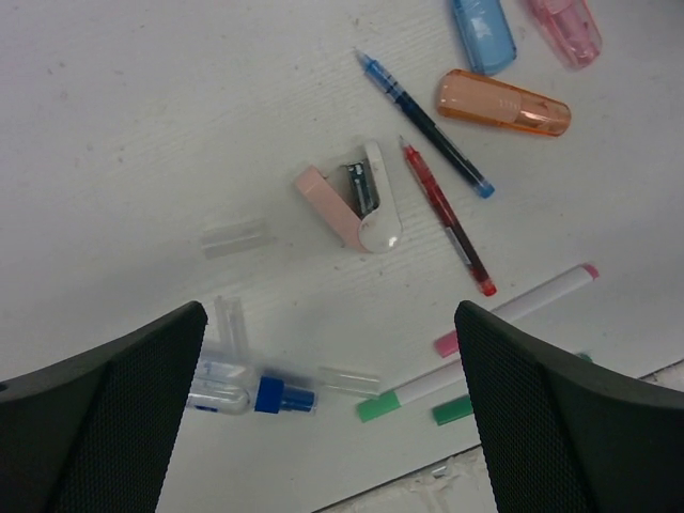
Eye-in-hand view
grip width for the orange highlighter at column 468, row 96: 1.0 in
